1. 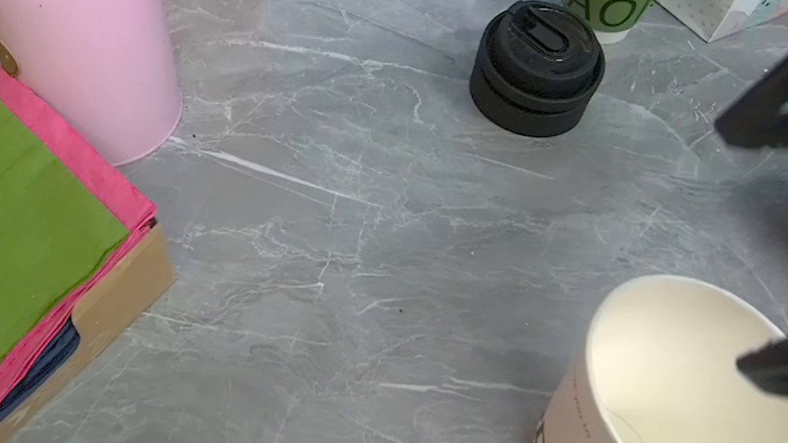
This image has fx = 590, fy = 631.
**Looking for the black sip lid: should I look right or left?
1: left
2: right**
2

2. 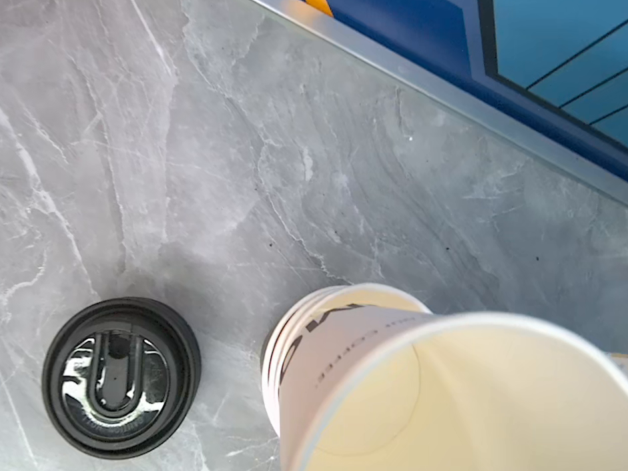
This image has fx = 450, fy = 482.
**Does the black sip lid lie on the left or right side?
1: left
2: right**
1

